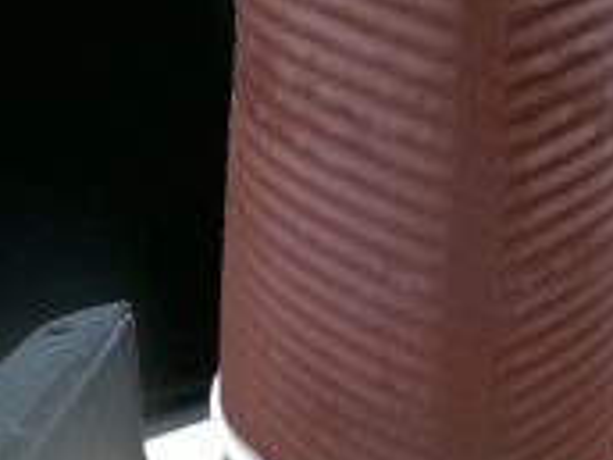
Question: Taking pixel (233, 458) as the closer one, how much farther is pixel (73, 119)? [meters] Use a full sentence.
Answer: Pixel (73, 119) is more remote from the camera than pixel (233, 458) by 1.15 metres.

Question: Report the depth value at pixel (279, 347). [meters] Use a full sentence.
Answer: The estimated depth of pixel (279, 347) from the camera is 0.12 metres.

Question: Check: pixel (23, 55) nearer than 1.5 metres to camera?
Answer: Yes

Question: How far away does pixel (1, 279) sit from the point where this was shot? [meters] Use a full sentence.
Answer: The distance from the camera to pixel (1, 279) is 1.28 metres.

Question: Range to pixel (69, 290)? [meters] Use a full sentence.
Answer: Relative to the camera, pixel (69, 290) sits at a depth of 1.35 metres.

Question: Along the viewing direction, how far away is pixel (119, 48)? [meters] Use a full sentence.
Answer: Looking through the camera, pixel (119, 48) is about 1.27 metres away.

